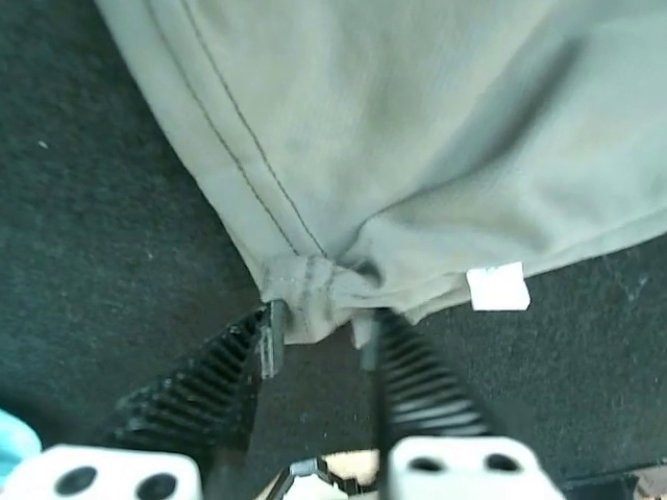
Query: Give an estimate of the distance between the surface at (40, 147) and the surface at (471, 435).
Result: Looks like 130mm.
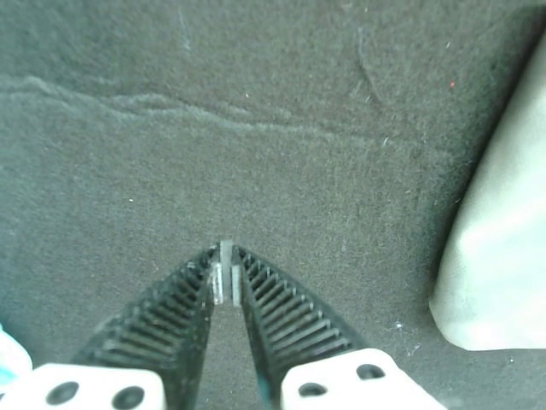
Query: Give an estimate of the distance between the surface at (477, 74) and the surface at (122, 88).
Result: Looks like 132mm.
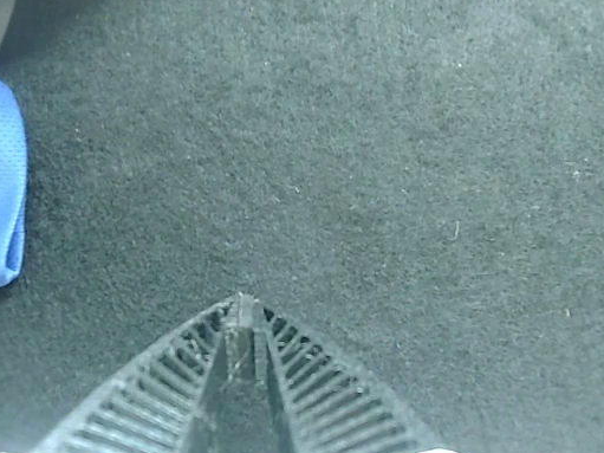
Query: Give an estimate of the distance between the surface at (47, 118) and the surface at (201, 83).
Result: Looks like 46mm.
